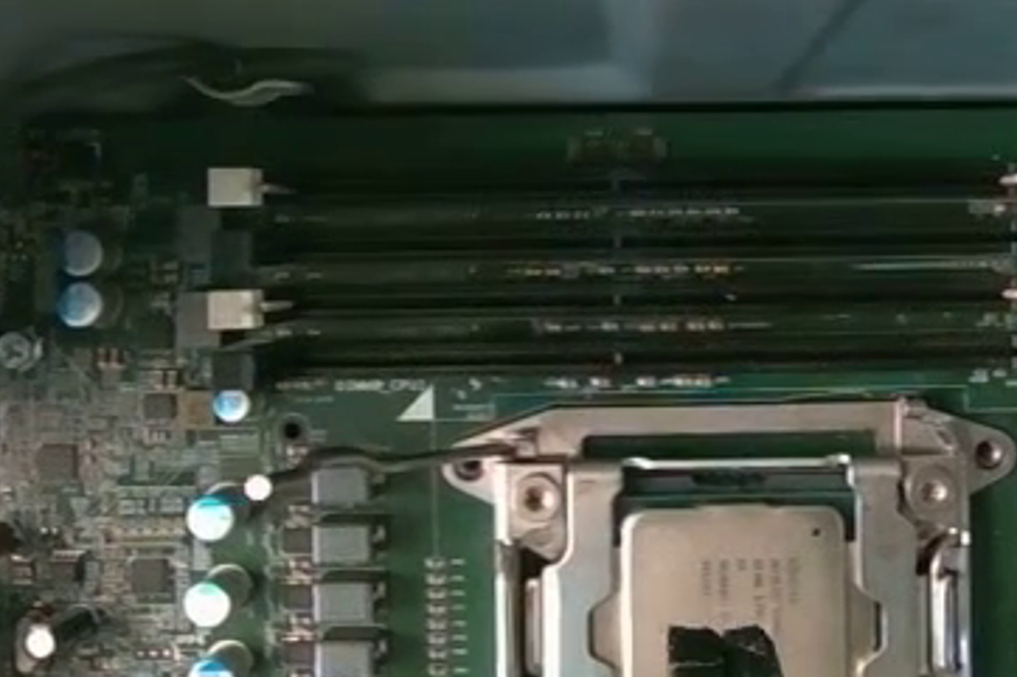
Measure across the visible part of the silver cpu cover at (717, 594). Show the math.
Physical size ≈ 8.2 cm
Edges: (497, 592), (966, 597)
Apparent size = sqrt((966 - 497)^2 + (597 - 592)^2) = 469 px
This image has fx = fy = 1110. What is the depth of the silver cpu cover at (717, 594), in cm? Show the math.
Depth = focal length * physical size / apparent size = 1110 * 8.2 / 469 = 19.4 cm
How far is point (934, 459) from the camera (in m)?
0.196
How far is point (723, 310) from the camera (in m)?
0.200
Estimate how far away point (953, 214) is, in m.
0.200
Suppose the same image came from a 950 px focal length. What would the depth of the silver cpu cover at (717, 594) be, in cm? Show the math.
Depth = focal length * physical size / apparent size = 950 * 8.2 / 469 = 16.6 cm
